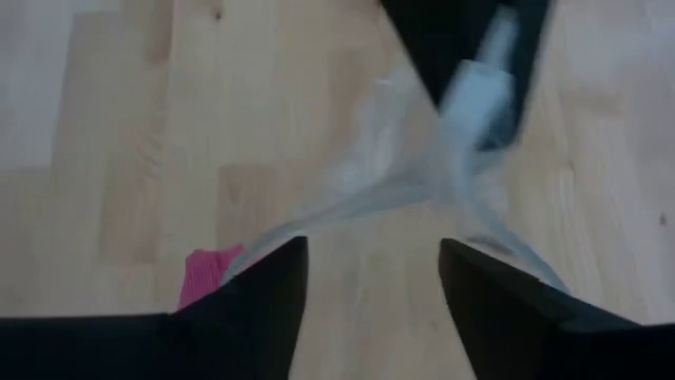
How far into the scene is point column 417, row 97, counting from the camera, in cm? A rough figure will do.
26 centimeters.
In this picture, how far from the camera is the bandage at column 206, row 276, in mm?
233 millimeters.
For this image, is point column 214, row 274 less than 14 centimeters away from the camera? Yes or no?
No.
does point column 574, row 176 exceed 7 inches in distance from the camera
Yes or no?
Yes.
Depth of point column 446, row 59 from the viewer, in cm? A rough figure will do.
7 centimeters.
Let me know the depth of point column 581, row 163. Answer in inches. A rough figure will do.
10 inches.
